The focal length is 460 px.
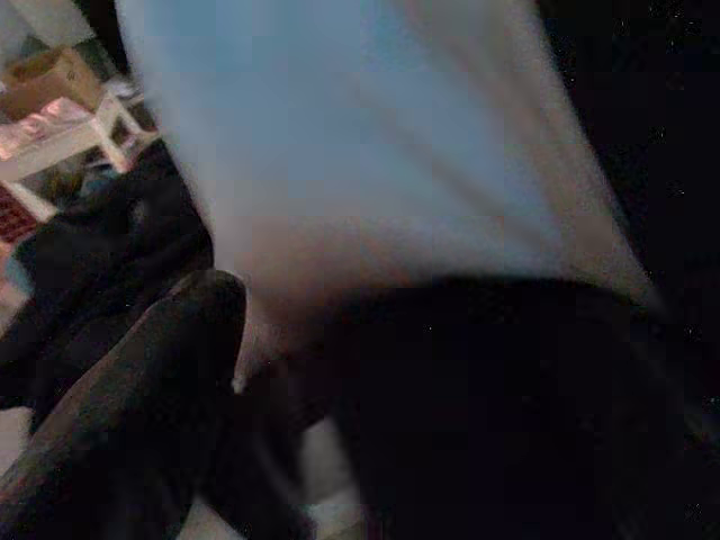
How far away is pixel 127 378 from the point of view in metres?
0.06

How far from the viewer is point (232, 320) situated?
3.38 inches

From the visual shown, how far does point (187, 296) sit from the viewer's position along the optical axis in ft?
0.26

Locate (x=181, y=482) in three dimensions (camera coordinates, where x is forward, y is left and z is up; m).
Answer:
(0.067, 0.027, -0.032)

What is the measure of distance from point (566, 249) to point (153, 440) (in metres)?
0.07

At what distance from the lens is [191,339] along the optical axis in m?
0.07

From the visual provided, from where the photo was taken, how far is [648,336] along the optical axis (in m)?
0.07

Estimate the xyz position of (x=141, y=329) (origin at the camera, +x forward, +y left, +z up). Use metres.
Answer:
(0.069, 0.034, -0.010)

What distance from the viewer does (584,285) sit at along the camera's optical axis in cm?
8.5

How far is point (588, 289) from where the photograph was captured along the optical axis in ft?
0.28

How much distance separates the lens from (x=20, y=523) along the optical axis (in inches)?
2.09

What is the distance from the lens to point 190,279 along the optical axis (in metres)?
0.09

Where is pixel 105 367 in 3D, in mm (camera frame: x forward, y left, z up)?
(63, 36, -14)
